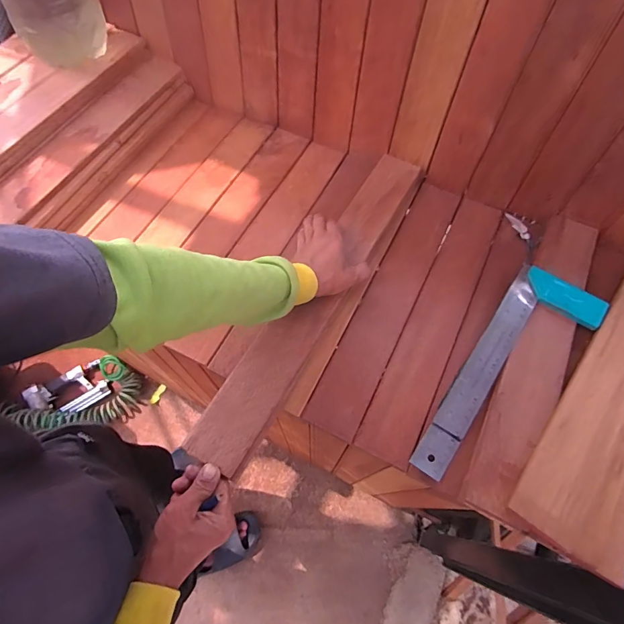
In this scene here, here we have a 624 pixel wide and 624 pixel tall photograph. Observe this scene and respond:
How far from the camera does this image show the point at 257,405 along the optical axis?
0.452 metres

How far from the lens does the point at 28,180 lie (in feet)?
1.836

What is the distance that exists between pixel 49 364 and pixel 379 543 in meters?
1.190

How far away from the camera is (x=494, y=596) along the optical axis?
1.045 m

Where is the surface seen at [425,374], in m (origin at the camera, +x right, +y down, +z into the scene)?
(0.139, 0.076, 0.490)

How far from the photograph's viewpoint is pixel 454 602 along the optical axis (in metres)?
1.072

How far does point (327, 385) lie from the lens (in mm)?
488

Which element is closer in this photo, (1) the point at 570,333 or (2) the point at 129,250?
(2) the point at 129,250

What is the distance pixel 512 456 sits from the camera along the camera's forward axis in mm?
426

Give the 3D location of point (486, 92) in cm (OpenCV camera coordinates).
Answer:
(22.1, -27.8, 50.4)

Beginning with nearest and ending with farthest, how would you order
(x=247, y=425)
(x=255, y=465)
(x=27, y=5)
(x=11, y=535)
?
(x=11, y=535) < (x=247, y=425) < (x=27, y=5) < (x=255, y=465)

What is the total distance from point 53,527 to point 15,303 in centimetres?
16.1

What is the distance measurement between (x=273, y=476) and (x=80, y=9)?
1159mm

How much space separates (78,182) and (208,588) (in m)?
1.065

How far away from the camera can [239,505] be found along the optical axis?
1164mm

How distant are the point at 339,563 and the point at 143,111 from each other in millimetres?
1182

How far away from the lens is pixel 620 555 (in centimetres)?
39.4

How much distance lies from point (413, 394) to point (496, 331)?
12.9 cm

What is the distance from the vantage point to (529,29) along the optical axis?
1.436 ft

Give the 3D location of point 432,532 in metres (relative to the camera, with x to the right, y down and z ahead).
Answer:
(0.334, 0.611, 1.102)

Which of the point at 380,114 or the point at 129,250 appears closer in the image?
the point at 129,250

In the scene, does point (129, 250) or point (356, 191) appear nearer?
point (129, 250)

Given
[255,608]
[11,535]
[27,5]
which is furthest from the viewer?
[255,608]
